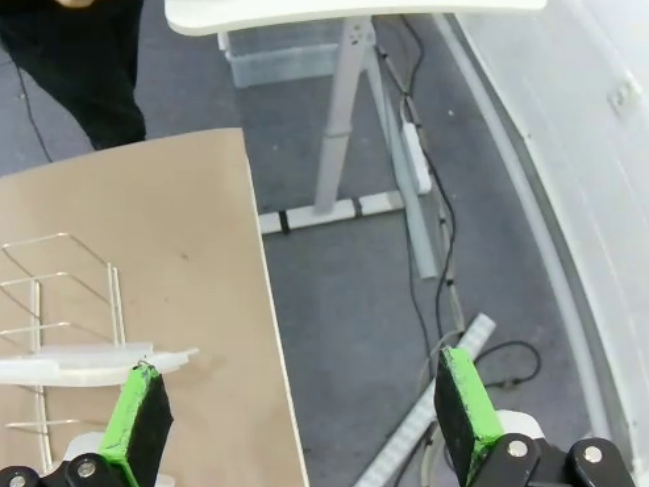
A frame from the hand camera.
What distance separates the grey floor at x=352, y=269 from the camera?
approximately 1539 millimetres
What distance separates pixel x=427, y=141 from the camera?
approximately 1792 millimetres
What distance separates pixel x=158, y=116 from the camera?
approximately 1688 millimetres
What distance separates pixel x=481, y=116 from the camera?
approximately 1862 millimetres
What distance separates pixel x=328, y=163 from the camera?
approximately 1313 millimetres
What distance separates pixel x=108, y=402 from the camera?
approximately 389 millimetres
